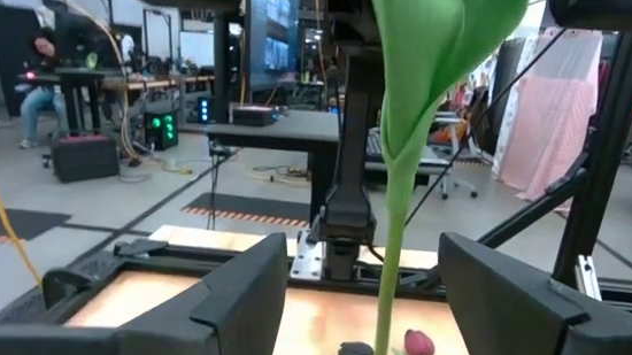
Depth of the point at [81, 245] from the viewer? Use a full sentence. The depth of the point at [81, 245] is 2502 millimeters.
Depth reading at the point at [461, 259]? Use a full sentence. In camera coordinates, the point at [461, 259] has a depth of 90 millimeters.
In this picture, how far from the camera is the point at [215, 21]? Use a full sentence. From where the picture was taken, the point at [215, 21] is about 1181 millimeters away.
